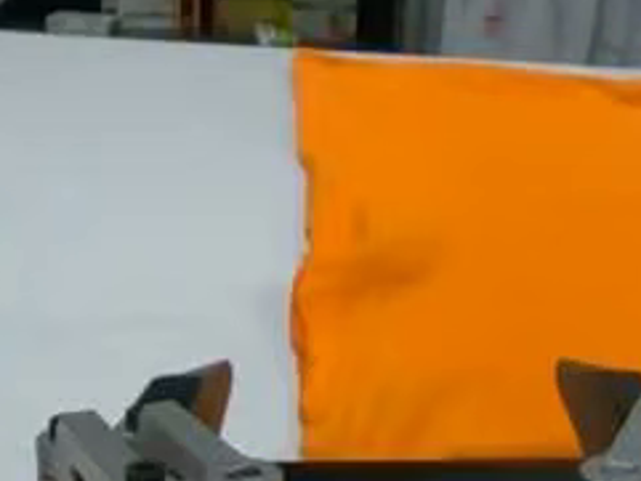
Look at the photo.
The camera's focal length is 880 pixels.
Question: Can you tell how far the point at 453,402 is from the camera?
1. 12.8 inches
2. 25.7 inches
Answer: 1

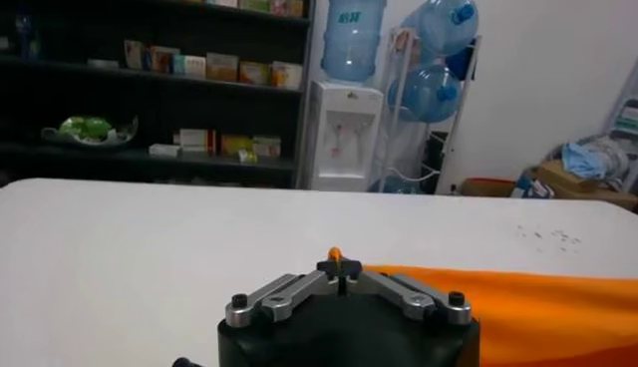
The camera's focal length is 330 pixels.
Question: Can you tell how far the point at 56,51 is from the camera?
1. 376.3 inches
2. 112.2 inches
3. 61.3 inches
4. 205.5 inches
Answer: 3

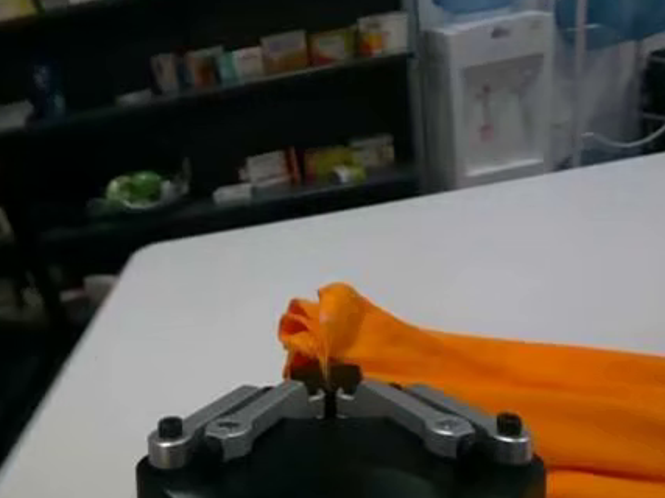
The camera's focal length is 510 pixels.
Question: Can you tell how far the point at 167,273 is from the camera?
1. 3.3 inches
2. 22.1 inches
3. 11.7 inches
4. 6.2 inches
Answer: 2

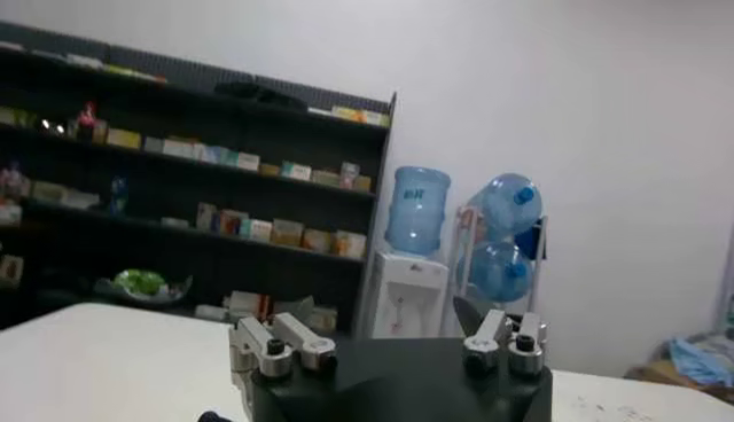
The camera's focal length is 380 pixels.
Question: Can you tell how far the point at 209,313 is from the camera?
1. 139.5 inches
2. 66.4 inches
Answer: 2

